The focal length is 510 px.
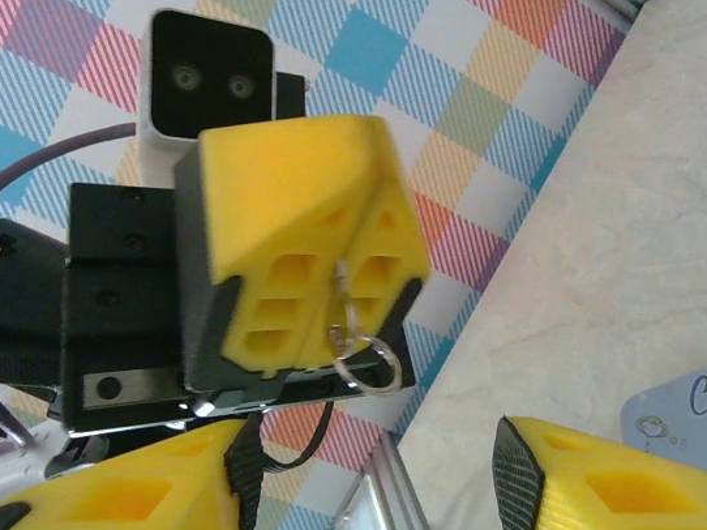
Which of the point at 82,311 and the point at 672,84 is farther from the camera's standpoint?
the point at 672,84

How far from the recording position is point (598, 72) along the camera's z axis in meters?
0.743

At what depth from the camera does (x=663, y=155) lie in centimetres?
50.5

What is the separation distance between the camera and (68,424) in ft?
0.436

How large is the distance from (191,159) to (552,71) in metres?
0.743

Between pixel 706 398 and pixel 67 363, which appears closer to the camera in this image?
pixel 67 363

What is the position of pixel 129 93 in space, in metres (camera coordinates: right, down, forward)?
(-0.286, -0.220, 0.654)

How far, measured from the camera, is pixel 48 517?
2.48 inches

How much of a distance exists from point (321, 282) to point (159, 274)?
64mm

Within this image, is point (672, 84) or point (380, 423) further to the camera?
point (380, 423)

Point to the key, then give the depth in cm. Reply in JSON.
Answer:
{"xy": [351, 325], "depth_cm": 12.0}

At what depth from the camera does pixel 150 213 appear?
15.1 centimetres

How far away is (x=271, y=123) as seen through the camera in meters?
0.102

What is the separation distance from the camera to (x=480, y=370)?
64.1 cm

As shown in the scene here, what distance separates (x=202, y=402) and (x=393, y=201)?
0.078 meters

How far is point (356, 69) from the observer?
69.0 cm

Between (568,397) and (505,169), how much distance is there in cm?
38.2

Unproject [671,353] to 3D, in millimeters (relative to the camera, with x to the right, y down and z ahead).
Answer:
(253, 70, 400)
